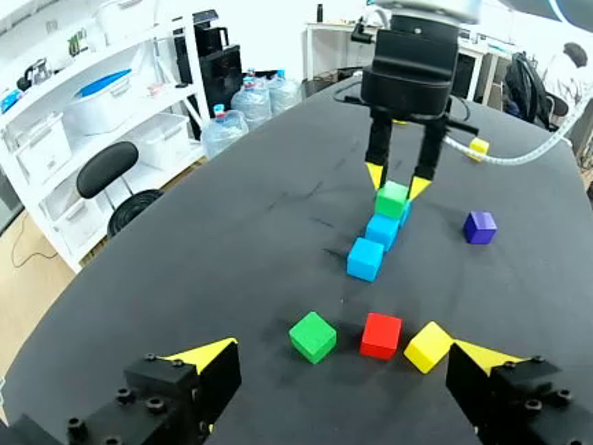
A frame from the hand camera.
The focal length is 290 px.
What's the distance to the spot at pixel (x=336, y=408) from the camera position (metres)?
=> I'd estimate 0.206m.
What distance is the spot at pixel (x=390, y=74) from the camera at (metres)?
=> Looks like 0.192m.
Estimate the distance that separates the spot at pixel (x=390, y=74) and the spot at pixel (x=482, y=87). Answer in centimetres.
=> Estimated: 266.7cm.
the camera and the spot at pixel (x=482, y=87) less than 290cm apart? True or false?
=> True
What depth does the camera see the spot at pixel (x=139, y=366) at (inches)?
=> I'd estimate 2.8in.
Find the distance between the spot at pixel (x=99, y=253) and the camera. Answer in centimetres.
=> I'd say 36.4cm.
